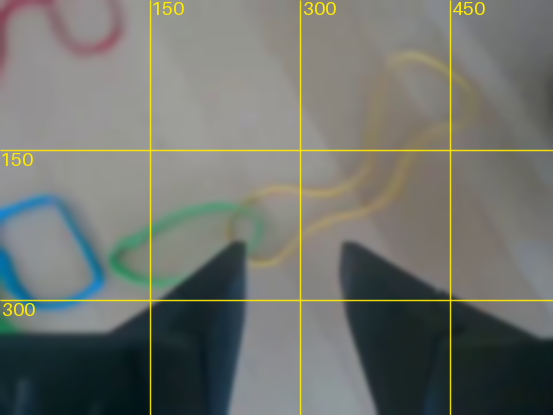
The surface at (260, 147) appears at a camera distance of 19.0 centimeters.
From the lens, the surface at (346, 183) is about 18.7 centimeters away.
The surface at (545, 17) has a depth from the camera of 19.6 centimeters.
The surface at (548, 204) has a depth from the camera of 18.4 centimeters.
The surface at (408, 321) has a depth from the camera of 7.0 centimeters.
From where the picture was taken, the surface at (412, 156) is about 18.8 centimeters away.
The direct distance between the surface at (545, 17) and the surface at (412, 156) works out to 10.0 centimeters.
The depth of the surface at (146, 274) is 18.2 centimeters.
